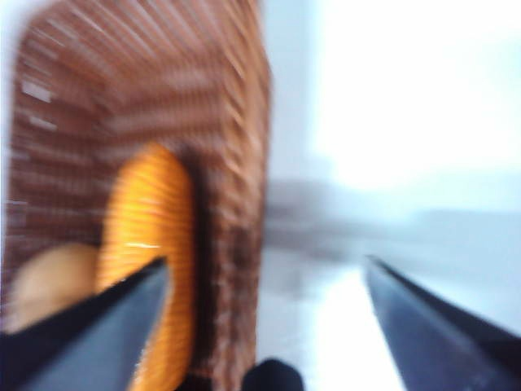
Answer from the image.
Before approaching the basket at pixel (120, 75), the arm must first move 10.6 cm to the left and 5.6 cm up.
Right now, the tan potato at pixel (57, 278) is 13.8 cm from the gripper tips.
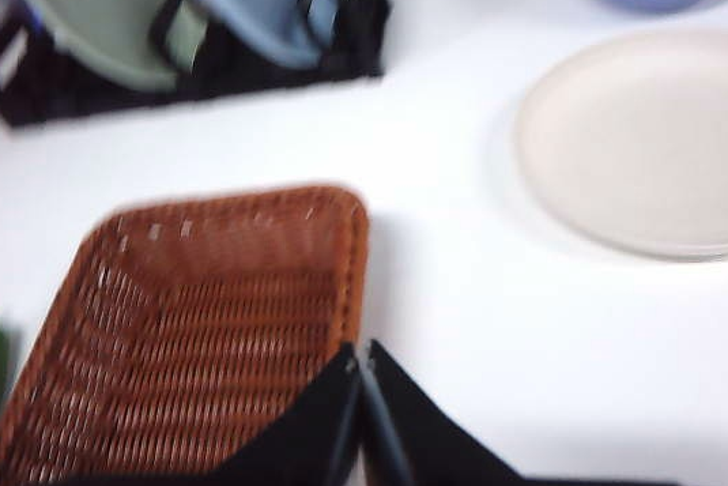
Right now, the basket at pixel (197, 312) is 31.6 cm from the gripper tips.
